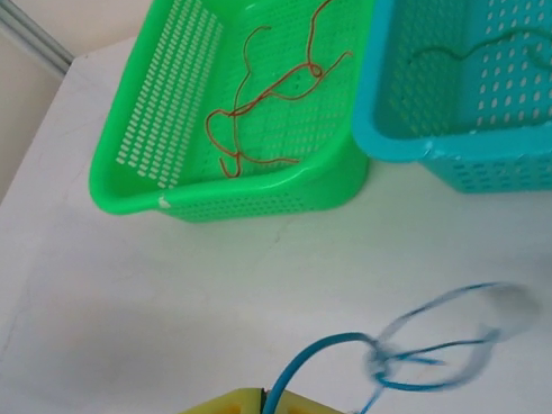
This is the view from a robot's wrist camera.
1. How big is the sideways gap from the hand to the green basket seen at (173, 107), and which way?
0.099 m left.
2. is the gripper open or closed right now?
closed on a blue strand
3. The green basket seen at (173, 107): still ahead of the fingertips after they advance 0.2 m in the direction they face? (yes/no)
Yes.
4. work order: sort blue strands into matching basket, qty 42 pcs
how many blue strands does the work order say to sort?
42 pcs
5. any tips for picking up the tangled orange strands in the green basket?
lift slowly, don't yank the tangle
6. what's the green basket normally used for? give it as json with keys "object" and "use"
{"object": "green basket", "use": "holding and sorting small items"}
